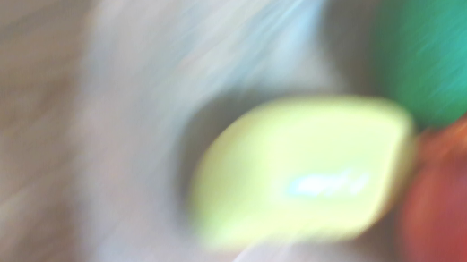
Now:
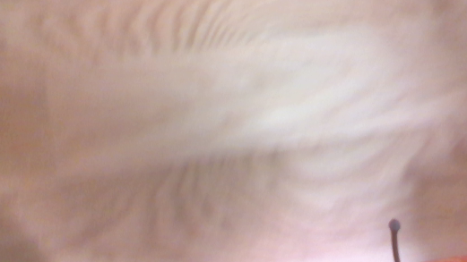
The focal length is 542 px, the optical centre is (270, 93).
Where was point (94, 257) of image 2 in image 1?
out of view
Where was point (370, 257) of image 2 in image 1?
out of view
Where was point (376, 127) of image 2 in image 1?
out of view
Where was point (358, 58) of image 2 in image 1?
out of view
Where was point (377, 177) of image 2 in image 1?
out of view
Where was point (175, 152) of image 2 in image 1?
out of view
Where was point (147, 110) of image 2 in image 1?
out of view
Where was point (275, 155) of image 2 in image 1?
out of view
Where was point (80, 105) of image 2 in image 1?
out of view
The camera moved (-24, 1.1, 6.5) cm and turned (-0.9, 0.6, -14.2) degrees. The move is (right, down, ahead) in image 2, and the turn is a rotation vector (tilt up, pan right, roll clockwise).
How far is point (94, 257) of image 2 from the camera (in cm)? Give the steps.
Same point in image 1: out of view, so can't triangulate
Depth ~ 22.8 cm
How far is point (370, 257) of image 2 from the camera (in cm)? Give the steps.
Same point in image 1: out of view, so can't triangulate
Depth ~ 24.1 cm
